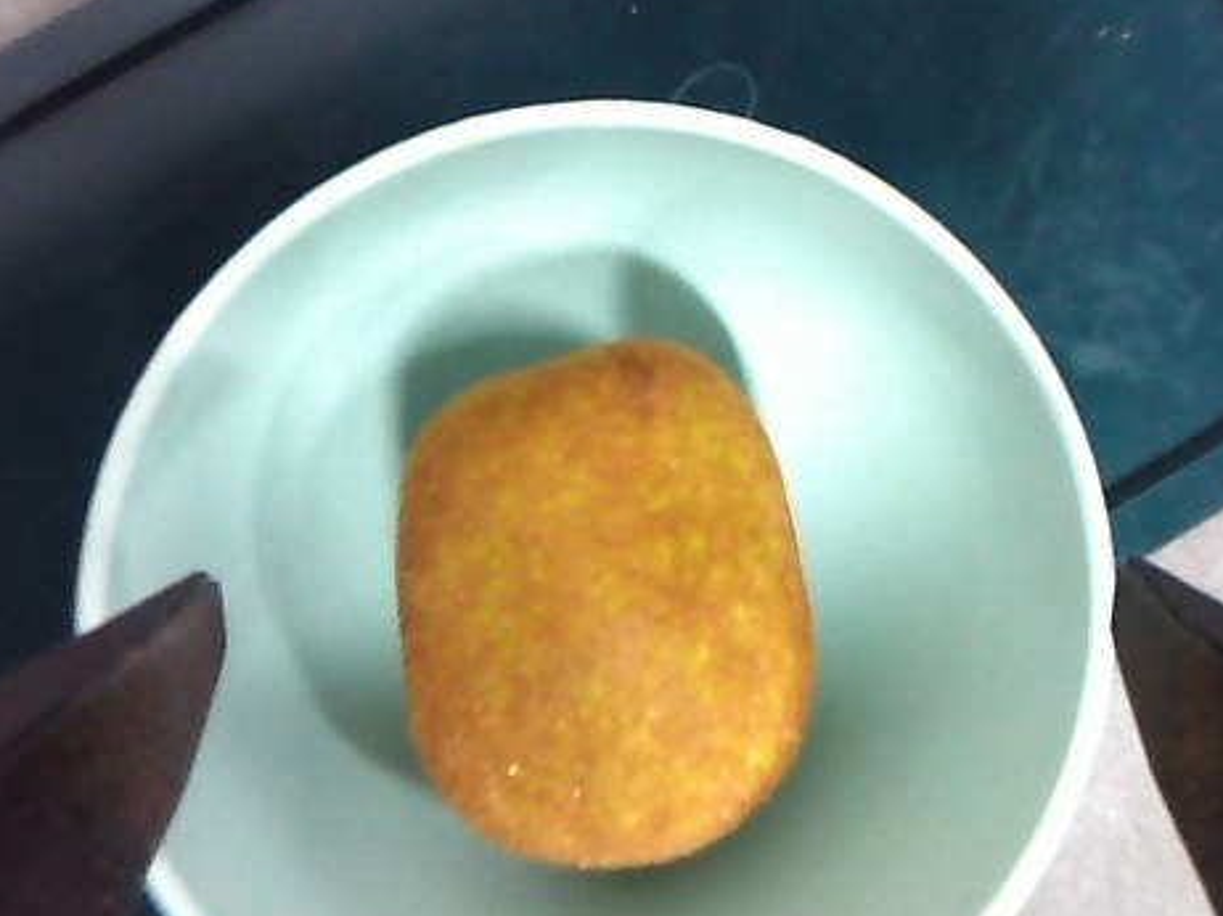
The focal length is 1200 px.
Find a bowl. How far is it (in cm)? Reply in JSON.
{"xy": [504, 242], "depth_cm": 19.0}
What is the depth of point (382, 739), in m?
0.183
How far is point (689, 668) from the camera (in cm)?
15.9
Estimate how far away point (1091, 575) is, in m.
0.157
